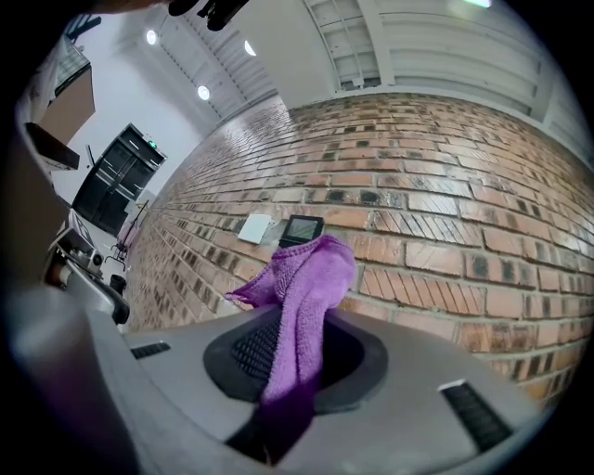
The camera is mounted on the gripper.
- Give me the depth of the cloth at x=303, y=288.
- about 0.091 m
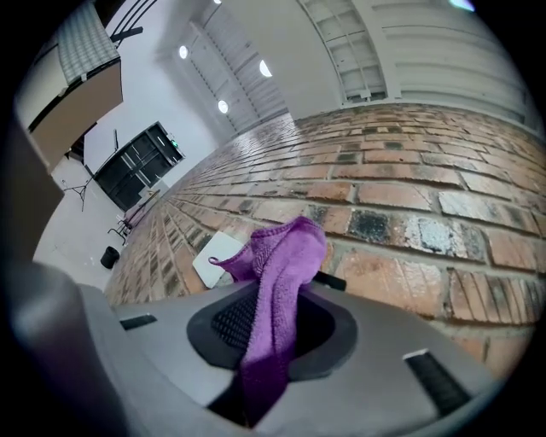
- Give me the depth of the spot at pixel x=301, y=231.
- about 0.106 m
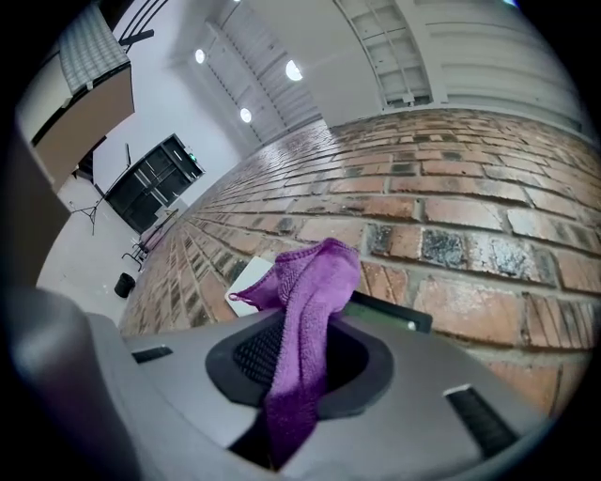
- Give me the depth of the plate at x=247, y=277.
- about 0.215 m
